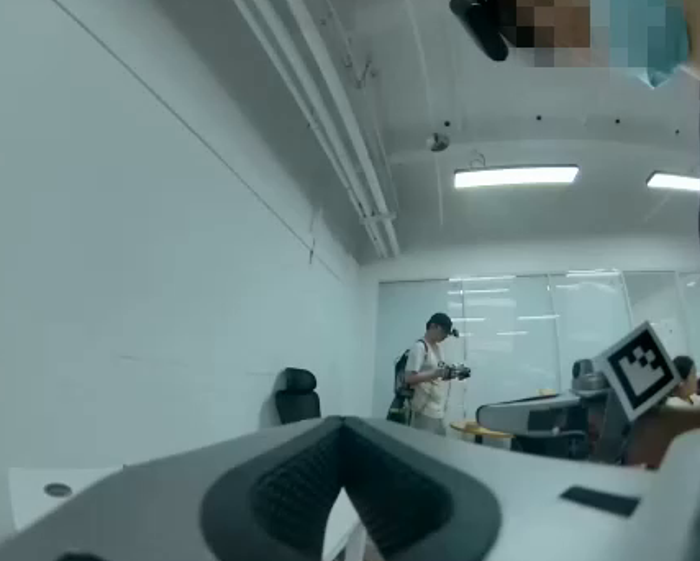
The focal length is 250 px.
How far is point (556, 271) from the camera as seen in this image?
2.59m

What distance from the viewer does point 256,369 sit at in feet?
4.50

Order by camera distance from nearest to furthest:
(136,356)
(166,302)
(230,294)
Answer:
(136,356), (166,302), (230,294)

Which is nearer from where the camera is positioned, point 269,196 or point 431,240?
point 269,196

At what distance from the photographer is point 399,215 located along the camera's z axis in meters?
3.53

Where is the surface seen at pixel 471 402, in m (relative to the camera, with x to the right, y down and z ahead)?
(1.353, 1.335, 2.399)

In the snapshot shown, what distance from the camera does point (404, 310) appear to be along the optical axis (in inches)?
119.40

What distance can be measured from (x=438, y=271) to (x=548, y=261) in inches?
56.58

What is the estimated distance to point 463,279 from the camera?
293.7cm

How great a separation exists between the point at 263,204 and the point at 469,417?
112.71 inches

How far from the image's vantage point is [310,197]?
87.79 inches

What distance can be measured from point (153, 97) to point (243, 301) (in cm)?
112.9

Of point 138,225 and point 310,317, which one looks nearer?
point 138,225

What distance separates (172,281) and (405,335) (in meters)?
2.54

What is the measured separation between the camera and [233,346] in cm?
122.2

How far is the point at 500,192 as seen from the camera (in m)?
3.17

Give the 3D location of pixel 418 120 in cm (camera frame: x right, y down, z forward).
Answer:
(76.0, -176.9, 244.8)

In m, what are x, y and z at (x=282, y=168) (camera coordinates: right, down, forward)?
(-0.517, -0.882, 1.813)

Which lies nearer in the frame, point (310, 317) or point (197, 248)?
point (197, 248)

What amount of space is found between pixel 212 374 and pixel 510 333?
294.5 cm

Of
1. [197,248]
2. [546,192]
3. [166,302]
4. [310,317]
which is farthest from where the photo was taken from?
[546,192]

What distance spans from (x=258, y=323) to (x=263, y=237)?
1.838 ft

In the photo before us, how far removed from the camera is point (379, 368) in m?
2.85
